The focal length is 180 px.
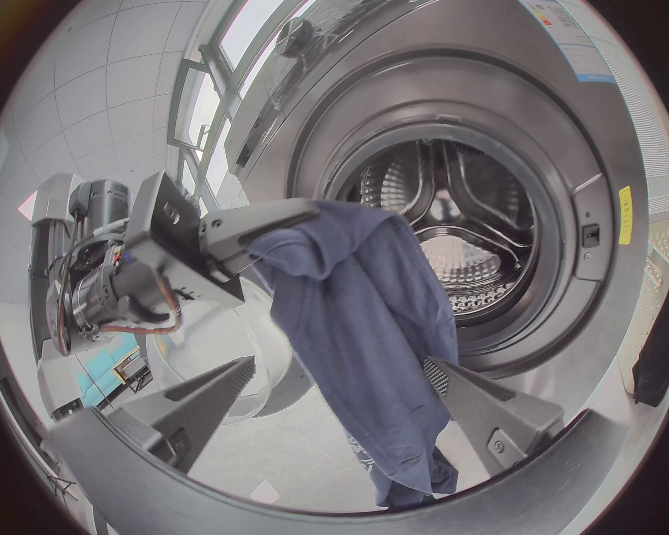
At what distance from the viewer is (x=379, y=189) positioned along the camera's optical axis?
1.538 feet

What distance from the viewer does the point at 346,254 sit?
0.380 feet

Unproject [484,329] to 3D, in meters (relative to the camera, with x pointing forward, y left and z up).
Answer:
(0.210, -0.221, -0.092)

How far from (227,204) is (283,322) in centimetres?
255.8

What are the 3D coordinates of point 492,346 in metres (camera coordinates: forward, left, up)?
(0.184, -0.215, -0.109)

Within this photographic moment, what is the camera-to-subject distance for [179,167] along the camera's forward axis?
250.4cm

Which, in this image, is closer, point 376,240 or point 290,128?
point 376,240

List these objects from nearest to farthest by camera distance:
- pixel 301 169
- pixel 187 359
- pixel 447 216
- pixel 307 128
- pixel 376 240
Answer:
pixel 376 240 → pixel 307 128 → pixel 301 169 → pixel 187 359 → pixel 447 216

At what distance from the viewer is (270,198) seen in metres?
0.308

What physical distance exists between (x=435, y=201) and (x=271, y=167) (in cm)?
36.6

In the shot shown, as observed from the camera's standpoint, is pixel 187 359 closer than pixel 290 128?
No

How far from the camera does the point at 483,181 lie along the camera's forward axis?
308mm

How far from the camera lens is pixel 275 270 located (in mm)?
120

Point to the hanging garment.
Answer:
[363, 334]

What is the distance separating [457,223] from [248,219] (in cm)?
46.2

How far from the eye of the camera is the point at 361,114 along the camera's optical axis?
0.157 meters

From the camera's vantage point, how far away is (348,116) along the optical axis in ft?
0.545
